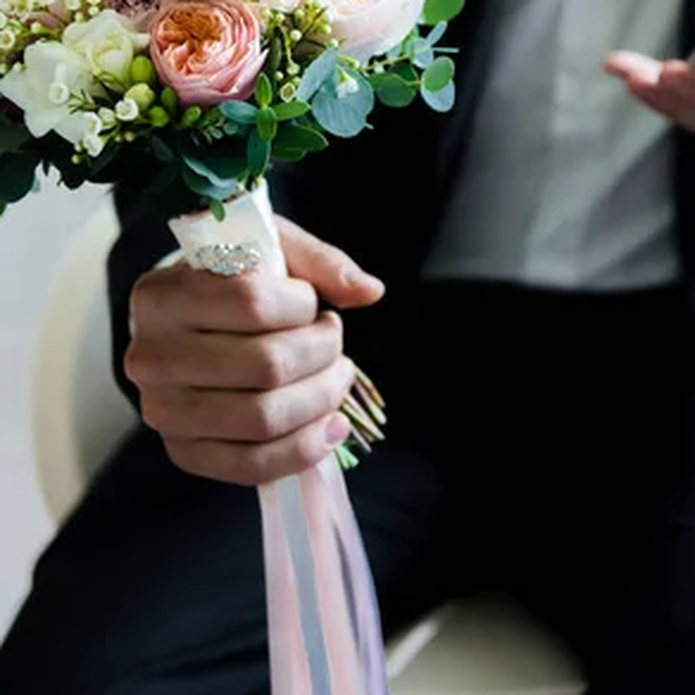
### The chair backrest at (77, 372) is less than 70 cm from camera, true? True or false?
false

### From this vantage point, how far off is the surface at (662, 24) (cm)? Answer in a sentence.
The surface at (662, 24) has a depth from the camera of 131.1 cm.

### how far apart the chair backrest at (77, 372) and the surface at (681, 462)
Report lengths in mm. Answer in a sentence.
The actual distance between the chair backrest at (77, 372) and the surface at (681, 462) is close to 320 mm.

